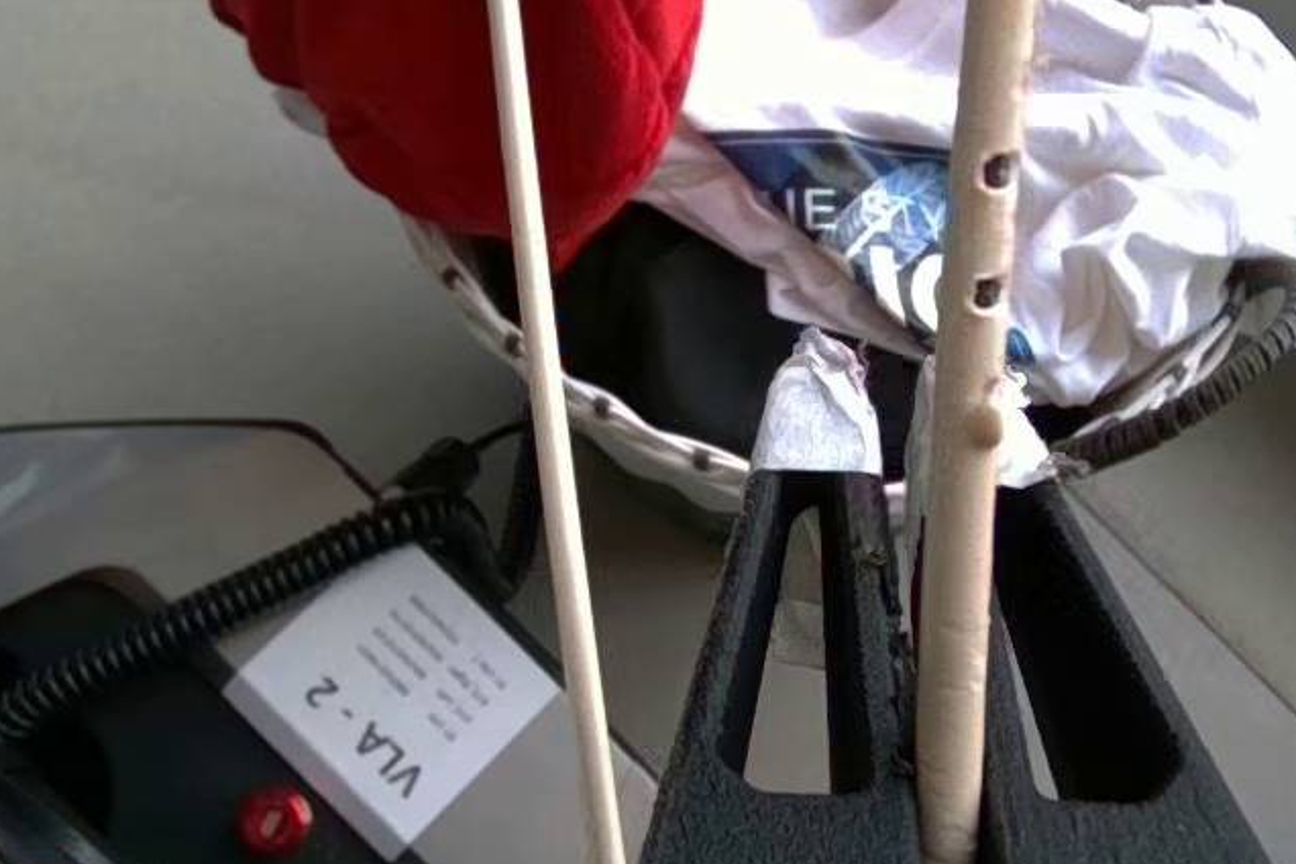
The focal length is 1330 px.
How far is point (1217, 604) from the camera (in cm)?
89.6
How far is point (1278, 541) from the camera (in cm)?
91.6
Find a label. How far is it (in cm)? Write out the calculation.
Location: (396, 687)
Edges: (305, 777), (478, 604)
Apparent span = sqrt((478 - 305)**2 + (777 - 604)**2) = 245 px
Physical span ~ 9.8 cm
Distance = focal length * physical span / apparent span = 1330 * 9.8 / 245 = 53.2 cm
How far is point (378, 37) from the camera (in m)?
0.393
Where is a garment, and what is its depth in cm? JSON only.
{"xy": [1193, 168], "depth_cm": 54.8}
